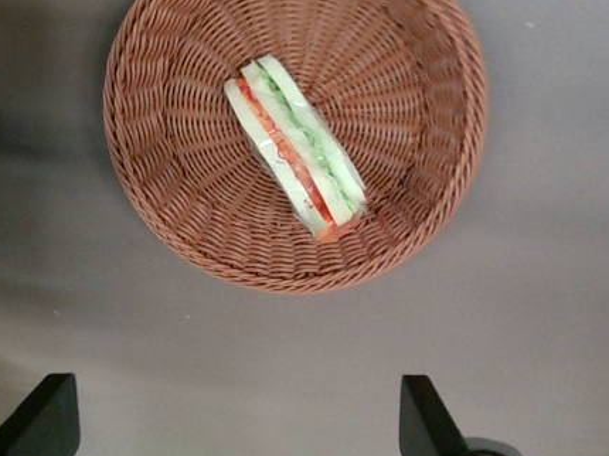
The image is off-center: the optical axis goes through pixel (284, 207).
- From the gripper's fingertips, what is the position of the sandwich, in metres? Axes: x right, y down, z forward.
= (0.021, -0.095, 0.234)
